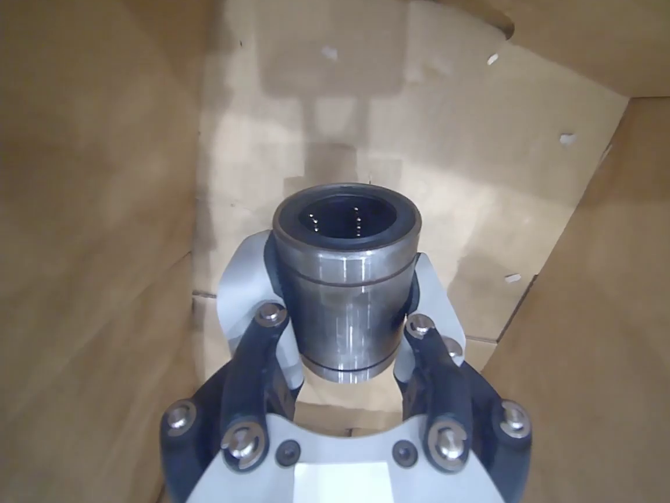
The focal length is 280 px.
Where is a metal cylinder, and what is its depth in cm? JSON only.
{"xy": [347, 243], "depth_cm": 8.7}
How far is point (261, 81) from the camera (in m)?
0.129
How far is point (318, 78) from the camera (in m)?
0.130
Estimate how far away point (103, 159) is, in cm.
7.9
